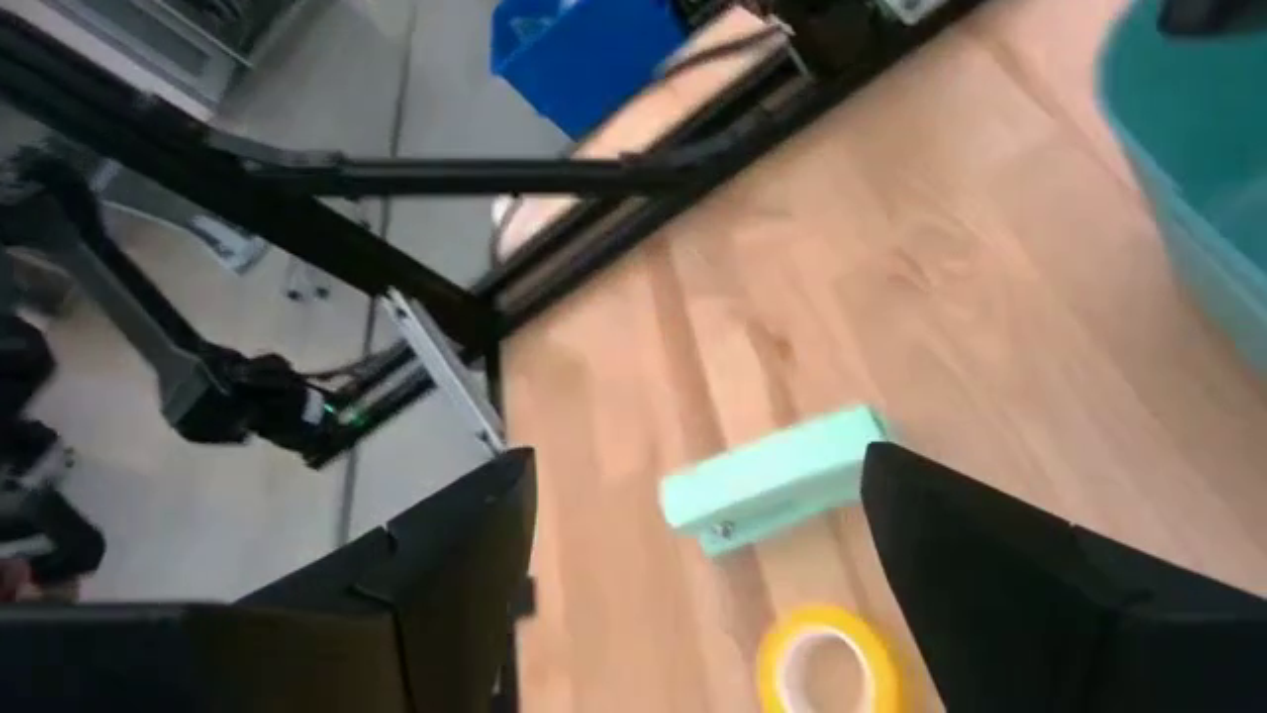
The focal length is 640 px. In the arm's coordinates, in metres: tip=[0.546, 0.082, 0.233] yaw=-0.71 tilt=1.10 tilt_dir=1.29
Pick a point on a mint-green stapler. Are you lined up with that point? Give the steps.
Mint-green stapler: pixel (771, 486)
Spot straight below the gripper: (1021, 650)
Gap right in the image: about -0.076 m
Gap up in the image: about 0.073 m
Image right, in the arm's axes = (cos(yaw), sin(yaw)) = (cos(-0.71), sin(-0.71)) = (0.758, -0.652)
Image up, in the arm's axes = (-sin(yaw), cos(yaw)) = (0.652, 0.758)
Move = gap right * image right + gap up * image up = -0.076 * (0.758, -0.652) + 0.073 * (0.652, 0.758) = (-0.010, 0.105) m
New position = tip + move = (0.546, 0.082) + (-0.010, 0.105) = (0.536, 0.187) m
Length of the move = sqrt((-0.010)^2 + 0.105^2) = 0.105 m
Lined up (within 0.02 m)? 0.105 >= 0.02, so no
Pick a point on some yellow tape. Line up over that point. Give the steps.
Yellow tape: pixel (822, 664)
Spot straight below the gripper: (1021, 650)
Gap right in the image: about -0.079 m
Gap up in the image: about 0.000 m
Image right, in the arm's axes = (cos(yaw), sin(yaw)) = (cos(-0.71), sin(-0.71)) = (0.758, -0.652)
Image up, in the arm's axes = (-sin(yaw), cos(yaw)) = (0.652, 0.758)
Move = gap right * image right + gap up * image up = -0.079 * (0.758, -0.652) + 0.000 * (0.652, 0.758) = (-0.060, 0.052) m
New position = tip + move = (0.546, 0.082) + (-0.060, 0.052) = (0.486, 0.134) m
Length of the move = sqrt((-0.060)^2 + 0.052^2) = 0.079 m
Lined up before moving (within 0.02 m)? 0.079 >= 0.02, so no
